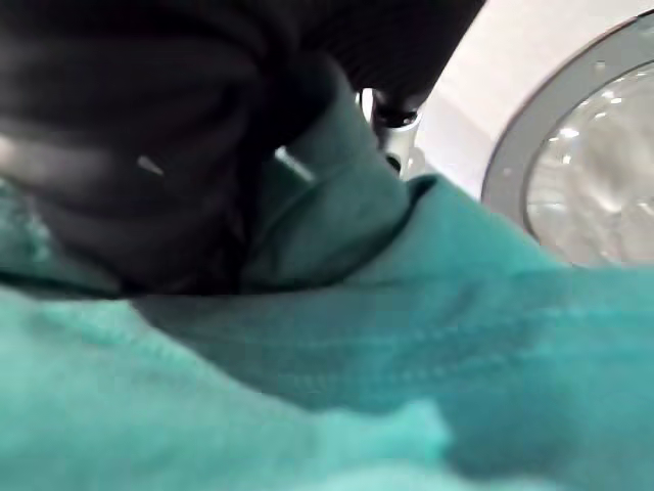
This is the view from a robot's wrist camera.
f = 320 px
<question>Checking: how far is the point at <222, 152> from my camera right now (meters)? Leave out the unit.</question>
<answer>0.063</answer>
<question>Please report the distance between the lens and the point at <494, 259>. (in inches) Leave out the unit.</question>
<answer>3.1</answer>
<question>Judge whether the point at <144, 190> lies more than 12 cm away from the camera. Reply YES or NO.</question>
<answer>NO</answer>
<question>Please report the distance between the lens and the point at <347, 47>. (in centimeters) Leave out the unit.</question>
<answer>6.7</answer>
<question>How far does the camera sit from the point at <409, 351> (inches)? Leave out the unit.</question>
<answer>2.9</answer>
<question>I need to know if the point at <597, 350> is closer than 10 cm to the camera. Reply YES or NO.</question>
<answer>YES</answer>
